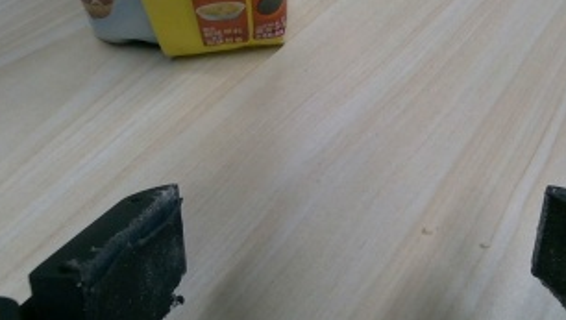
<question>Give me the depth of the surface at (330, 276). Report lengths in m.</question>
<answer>0.117 metres</answer>
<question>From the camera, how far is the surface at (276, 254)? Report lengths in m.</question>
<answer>0.122 metres</answer>
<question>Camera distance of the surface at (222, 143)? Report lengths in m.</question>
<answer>0.144 metres</answer>
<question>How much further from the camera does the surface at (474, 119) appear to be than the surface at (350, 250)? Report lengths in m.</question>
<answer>0.025 metres</answer>
